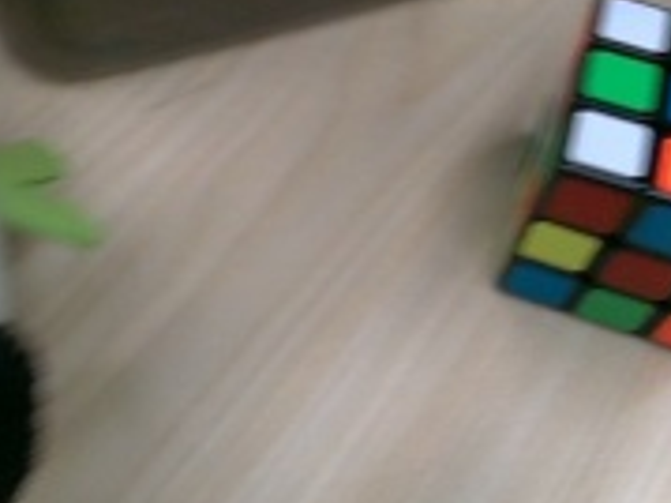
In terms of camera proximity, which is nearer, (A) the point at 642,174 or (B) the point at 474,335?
(A) the point at 642,174

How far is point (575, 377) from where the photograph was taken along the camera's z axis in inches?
8.25

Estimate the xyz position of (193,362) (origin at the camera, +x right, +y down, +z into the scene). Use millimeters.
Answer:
(-36, 27, 203)

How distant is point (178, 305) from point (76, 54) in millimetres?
81

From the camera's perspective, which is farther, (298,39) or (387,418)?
(298,39)

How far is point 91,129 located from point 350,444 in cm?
11.7

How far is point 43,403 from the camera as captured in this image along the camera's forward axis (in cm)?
19.5

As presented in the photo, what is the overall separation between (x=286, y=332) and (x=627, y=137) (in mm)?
93

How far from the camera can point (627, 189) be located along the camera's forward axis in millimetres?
169

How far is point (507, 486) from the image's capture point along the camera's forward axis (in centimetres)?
19.6

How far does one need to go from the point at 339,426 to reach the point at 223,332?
0.122 ft

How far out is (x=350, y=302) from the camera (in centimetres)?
21.4

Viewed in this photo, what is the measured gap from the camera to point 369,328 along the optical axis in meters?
0.211

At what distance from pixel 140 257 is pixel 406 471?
0.087 m

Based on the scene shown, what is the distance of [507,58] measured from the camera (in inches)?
10.21

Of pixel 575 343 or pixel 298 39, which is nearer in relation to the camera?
pixel 575 343

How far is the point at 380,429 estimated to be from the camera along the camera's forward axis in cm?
19.9

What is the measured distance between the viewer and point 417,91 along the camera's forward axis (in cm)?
25.0

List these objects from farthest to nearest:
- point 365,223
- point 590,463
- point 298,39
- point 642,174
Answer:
point 298,39
point 365,223
point 590,463
point 642,174

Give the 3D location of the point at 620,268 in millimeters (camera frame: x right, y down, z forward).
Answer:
(65, 3, 192)

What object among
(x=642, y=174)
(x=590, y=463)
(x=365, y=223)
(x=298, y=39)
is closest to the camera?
(x=642, y=174)

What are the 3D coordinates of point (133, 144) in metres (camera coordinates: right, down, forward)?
(-0.059, -0.031, 0.233)

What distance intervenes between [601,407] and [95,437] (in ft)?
0.401
